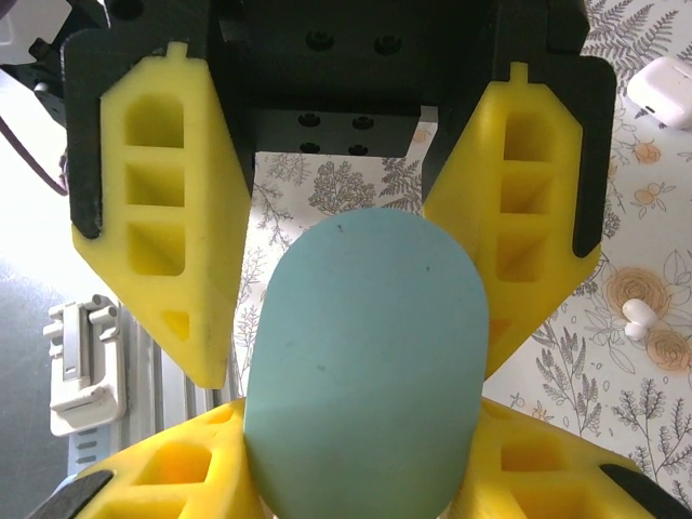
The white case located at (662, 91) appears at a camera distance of 0.322 meters.
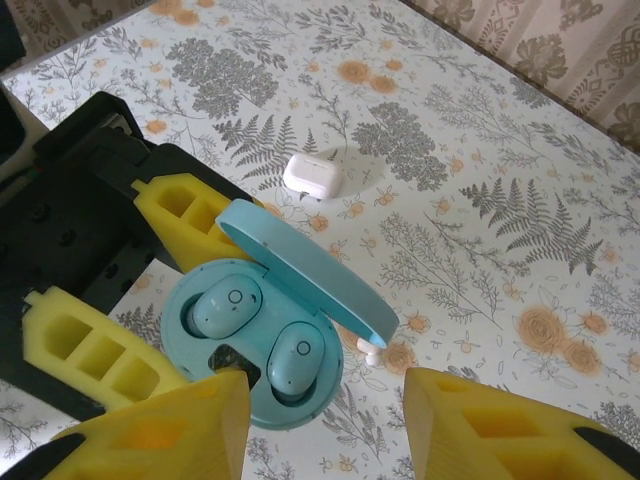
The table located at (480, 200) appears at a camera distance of 0.428 meters.
